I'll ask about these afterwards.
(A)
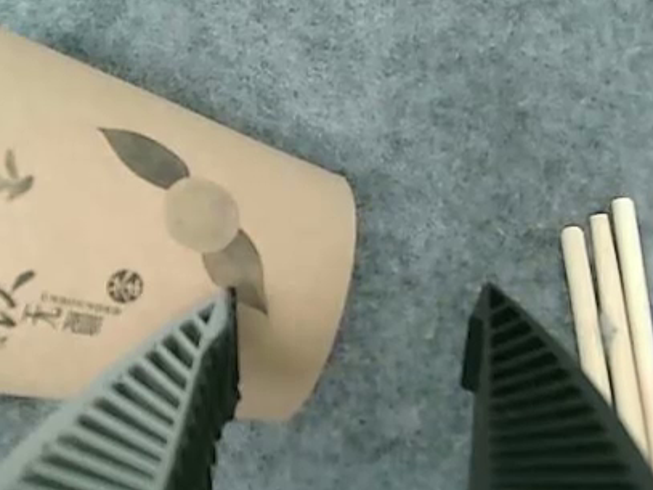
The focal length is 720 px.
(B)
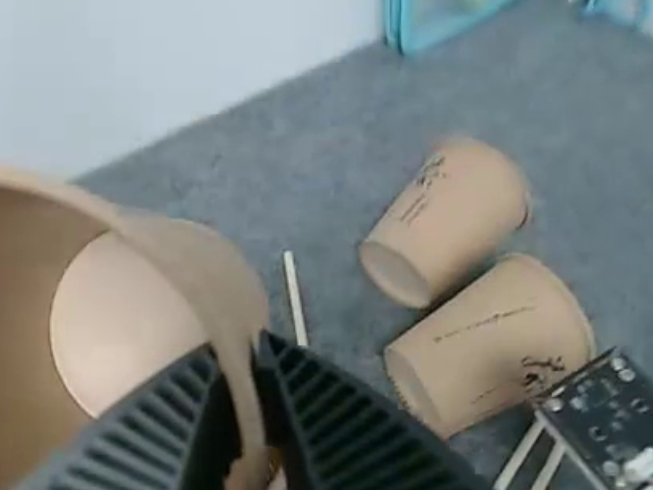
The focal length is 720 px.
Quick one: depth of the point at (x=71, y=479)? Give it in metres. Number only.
0.089
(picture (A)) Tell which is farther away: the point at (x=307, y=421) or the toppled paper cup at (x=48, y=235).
point at (x=307, y=421)
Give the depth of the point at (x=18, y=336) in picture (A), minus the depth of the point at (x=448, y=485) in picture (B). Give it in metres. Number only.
0.038
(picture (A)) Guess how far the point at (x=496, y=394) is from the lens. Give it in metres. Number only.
0.112
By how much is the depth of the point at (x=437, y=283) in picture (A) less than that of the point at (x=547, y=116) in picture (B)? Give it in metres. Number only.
0.296
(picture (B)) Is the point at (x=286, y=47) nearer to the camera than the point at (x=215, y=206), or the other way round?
point at (x=215, y=206)
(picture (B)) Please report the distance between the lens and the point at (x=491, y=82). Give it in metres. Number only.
0.508
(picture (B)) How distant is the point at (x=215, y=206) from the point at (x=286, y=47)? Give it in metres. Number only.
0.187
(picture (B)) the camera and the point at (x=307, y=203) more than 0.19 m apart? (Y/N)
Y
